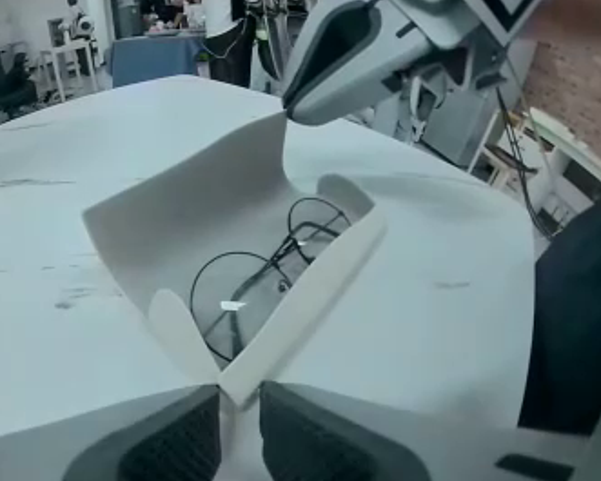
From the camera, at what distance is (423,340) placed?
0.481ft

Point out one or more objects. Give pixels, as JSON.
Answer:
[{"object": "glasses case", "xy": [191, 209]}]

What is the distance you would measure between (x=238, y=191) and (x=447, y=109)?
2960 mm

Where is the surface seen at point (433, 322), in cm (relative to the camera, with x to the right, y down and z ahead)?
(8.0, 4.7, 15.7)

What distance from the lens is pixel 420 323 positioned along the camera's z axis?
0.155 m

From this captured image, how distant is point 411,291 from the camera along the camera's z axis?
0.173 meters

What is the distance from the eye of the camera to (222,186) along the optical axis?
17.1cm

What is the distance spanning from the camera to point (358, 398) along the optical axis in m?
0.116

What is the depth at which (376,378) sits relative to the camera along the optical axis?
125 millimetres

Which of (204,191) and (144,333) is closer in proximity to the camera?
(144,333)

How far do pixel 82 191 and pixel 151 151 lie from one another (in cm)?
9.0

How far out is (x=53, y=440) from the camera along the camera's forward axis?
0.076 meters

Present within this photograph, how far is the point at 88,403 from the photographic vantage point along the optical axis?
0.084 meters

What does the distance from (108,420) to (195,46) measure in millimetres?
1969

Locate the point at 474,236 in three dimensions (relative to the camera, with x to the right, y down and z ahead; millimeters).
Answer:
(157, -4, 236)

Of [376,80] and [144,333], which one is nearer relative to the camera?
[144,333]

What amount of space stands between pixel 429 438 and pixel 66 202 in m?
0.291

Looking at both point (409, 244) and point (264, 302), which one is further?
point (409, 244)
